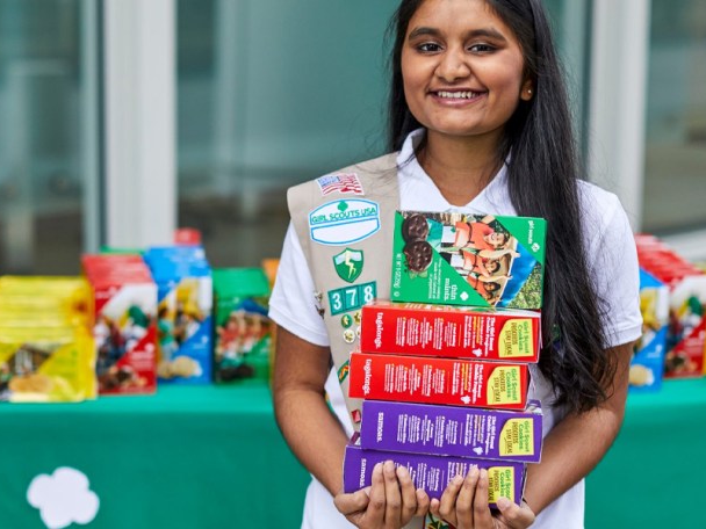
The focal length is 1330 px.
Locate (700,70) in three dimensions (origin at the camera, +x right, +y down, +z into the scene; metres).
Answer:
(1.71, -0.96, 6.54)

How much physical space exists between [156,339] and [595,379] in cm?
134

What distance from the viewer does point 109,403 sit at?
2894mm

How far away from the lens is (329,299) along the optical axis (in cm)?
185

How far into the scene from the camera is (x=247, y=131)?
4936 mm

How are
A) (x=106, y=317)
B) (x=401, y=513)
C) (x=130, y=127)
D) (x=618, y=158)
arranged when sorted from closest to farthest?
(x=401, y=513)
(x=106, y=317)
(x=130, y=127)
(x=618, y=158)

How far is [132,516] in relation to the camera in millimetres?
2937

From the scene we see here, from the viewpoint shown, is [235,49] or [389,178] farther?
[235,49]

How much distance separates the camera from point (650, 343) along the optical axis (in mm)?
3050

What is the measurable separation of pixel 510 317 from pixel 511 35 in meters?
0.39

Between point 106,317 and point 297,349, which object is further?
point 106,317

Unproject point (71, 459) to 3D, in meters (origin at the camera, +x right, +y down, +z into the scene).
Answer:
(-0.61, 0.43, 2.90)

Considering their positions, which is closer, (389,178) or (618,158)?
(389,178)

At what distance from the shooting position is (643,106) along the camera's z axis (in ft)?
18.5

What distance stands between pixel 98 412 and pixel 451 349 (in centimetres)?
138

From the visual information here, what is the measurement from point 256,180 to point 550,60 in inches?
129

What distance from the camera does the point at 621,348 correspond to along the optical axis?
187 cm

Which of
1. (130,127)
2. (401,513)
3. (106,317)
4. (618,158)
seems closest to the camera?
(401,513)

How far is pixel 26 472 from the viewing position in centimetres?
289

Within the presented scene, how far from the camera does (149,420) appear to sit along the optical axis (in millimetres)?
2890

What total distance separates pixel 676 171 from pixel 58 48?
3198 millimetres

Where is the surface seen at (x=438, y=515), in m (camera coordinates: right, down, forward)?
(0.11, 0.33, 1.76)

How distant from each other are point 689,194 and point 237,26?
2.79m
